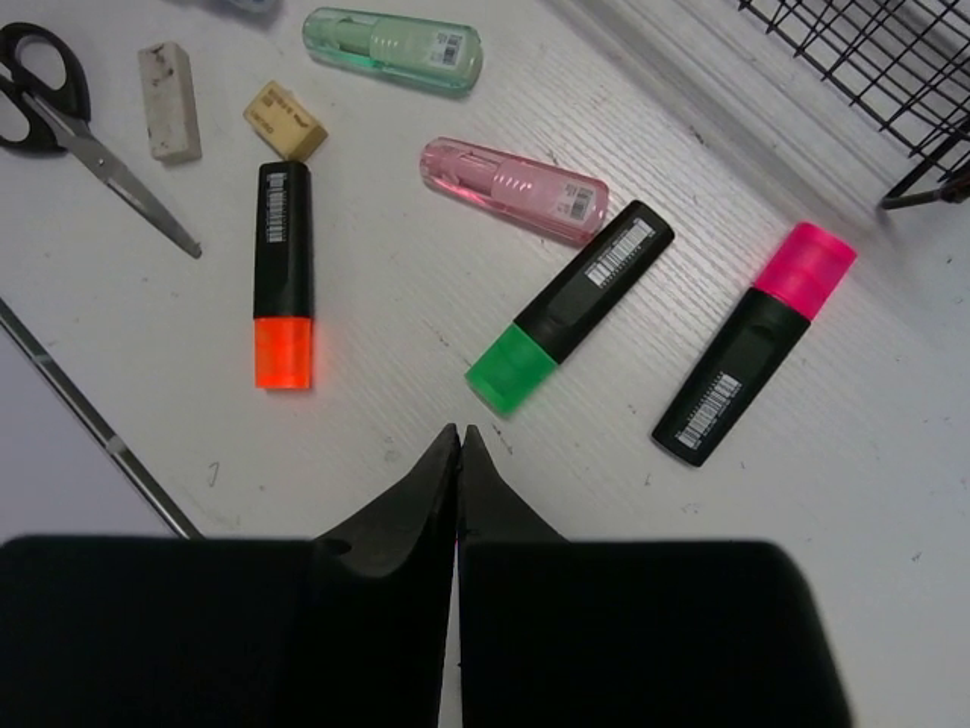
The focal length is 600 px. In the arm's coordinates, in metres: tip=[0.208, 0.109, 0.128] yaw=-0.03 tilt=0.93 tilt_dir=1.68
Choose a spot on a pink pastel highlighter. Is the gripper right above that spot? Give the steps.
Pink pastel highlighter: at (561, 203)
Where the gripper would land: (517, 417)
Offset right in the picture ~ 0.019 m
Offset up in the picture ~ 0.090 m
Picture right, in the arm's axes = (cos(yaw), sin(yaw)) = (cos(-0.03), sin(-0.03)) = (1.000, -0.030)
Picture up, in the arm's axes = (-sin(yaw), cos(yaw)) = (0.030, 1.000)
Move = offset right * picture right + offset up * picture up = 0.019 * (1.000, -0.030) + 0.090 * (0.030, 1.000) = (0.022, 0.089) m
New position = tip + move = (0.208, 0.109) + (0.022, 0.089) = (0.230, 0.198) m
Distance to move = sqrt(0.022**2 + 0.089**2) = 0.092 m
Lined up (within 0.02 m)? 0.092 >= 0.02, so no
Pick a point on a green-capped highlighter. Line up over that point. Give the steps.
Green-capped highlighter: at (543, 334)
Where the gripper would land: (517, 417)
Offset right in the picture ~ 0.012 m
Offset up in the picture ~ 0.035 m
Picture right, in the arm's axes = (cos(yaw), sin(yaw)) = (cos(-0.03), sin(-0.03)) = (1.000, -0.030)
Picture up, in the arm's axes = (-sin(yaw), cos(yaw)) = (0.030, 1.000)
Move = offset right * picture right + offset up * picture up = 0.012 * (1.000, -0.030) + 0.035 * (0.030, 1.000) = (0.013, 0.035) m
New position = tip + move = (0.208, 0.109) + (0.013, 0.035) = (0.221, 0.144) m
Distance to move = sqrt(0.013**2 + 0.035**2) = 0.037 m
Already lined up (within 0.02 m)? 0.037 >= 0.02, so no
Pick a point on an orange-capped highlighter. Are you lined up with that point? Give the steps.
Orange-capped highlighter: at (284, 219)
Where the gripper would land: (517, 417)
Offset right in the picture ~ -0.107 m
Offset up in the picture ~ 0.089 m
Picture right, in the arm's axes = (cos(yaw), sin(yaw)) = (cos(-0.03), sin(-0.03)) = (1.000, -0.030)
Picture up, in the arm's axes = (-sin(yaw), cos(yaw)) = (0.030, 1.000)
Move = offset right * picture right + offset up * picture up = -0.107 * (1.000, -0.030) + 0.089 * (0.030, 1.000) = (-0.104, 0.092) m
New position = tip + move = (0.208, 0.109) + (-0.104, 0.092) = (0.104, 0.201) m
Distance to move = sqrt((-0.104)**2 + 0.092**2) = 0.139 m
Lined up (within 0.02 m)? 0.139 >= 0.02, so no
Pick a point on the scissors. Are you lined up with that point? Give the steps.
Scissors: at (58, 112)
Where the gripper would land: (517, 417)
Offset right in the picture ~ -0.238 m
Offset up in the picture ~ 0.152 m
Picture right, in the arm's axes = (cos(yaw), sin(yaw)) = (cos(-0.03), sin(-0.03)) = (1.000, -0.030)
Picture up, in the arm's axes = (-sin(yaw), cos(yaw)) = (0.030, 1.000)
Move = offset right * picture right + offset up * picture up = -0.238 * (1.000, -0.030) + 0.152 * (0.030, 1.000) = (-0.233, 0.159) m
New position = tip + move = (0.208, 0.109) + (-0.233, 0.159) = (-0.025, 0.268) m
Distance to move = sqrt((-0.233)**2 + 0.159**2) = 0.282 m
Lined up (within 0.02 m)? 0.282 >= 0.02, so no
